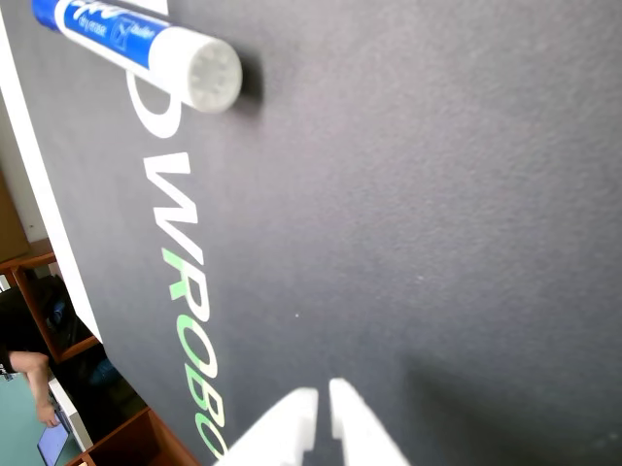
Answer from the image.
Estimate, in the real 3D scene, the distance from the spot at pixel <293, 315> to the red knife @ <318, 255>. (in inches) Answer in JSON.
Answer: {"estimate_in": null}
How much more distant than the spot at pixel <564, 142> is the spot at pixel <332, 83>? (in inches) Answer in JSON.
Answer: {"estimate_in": 0.9}
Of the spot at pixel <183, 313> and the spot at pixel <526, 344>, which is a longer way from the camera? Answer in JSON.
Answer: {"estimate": "spot at pixel <183, 313>"}
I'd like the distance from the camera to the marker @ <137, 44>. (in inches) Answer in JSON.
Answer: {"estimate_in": 3.6}
